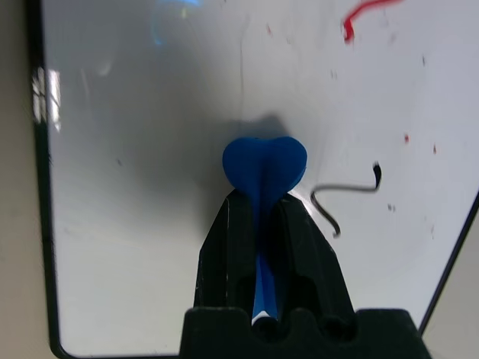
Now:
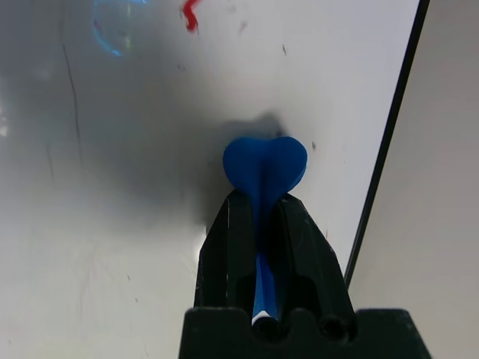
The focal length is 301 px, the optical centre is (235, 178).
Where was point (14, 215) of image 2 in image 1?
[153, 211]
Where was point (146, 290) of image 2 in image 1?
hidden
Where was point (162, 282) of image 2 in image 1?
hidden
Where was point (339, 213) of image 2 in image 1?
[431, 223]
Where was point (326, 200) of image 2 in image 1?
[421, 210]
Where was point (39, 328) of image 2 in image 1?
[157, 313]
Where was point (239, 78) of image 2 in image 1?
[362, 95]
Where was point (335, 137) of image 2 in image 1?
[438, 152]
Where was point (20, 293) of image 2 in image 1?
[147, 280]
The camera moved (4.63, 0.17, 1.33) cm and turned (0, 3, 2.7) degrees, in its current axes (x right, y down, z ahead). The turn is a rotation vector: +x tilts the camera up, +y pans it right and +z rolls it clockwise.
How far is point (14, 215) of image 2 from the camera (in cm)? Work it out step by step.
Match in image 1: (153, 211)
Lens distortion: small
Corrected for the turn = (153, 211) rotated by (0, -3, -2.7) degrees = (137, 216)
Disparity in x = 137 - 14 = 123 px
Pixels from centre = 137 - 235 = -98 px
Depth = (focal length * move right - pixels from centre * move ahead) / disparity = (301 * 4.63 - (-98) * 1.33) / 123 = (1393.63 - (-130.34)) / 123 = 1523.97 / 123 = 12.4 cm
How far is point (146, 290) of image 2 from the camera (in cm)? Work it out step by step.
Match in image 1: hidden, so can't triangulate
Depth by eye ~ 14.5 cm
